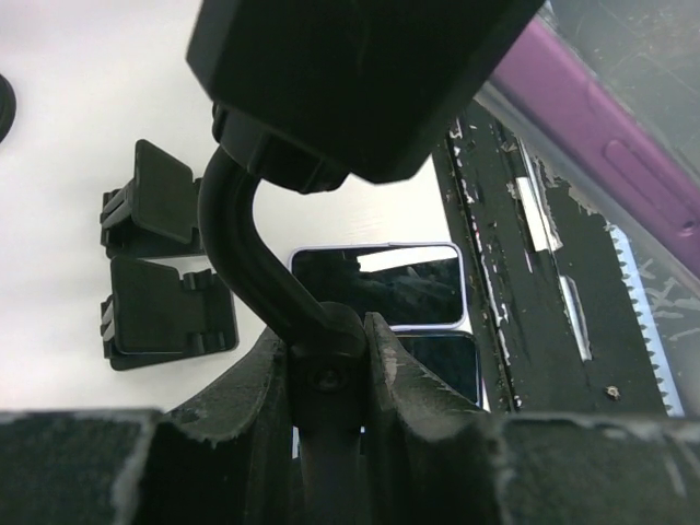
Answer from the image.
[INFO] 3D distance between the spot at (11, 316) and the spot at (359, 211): 0.336 m.
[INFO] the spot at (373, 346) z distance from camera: 0.114 m.
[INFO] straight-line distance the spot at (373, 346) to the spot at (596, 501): 0.083 m.
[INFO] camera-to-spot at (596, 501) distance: 0.031 m.
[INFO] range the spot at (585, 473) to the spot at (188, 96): 0.504 m.
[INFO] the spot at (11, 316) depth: 0.426 m.
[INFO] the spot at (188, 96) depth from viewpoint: 0.468 m.
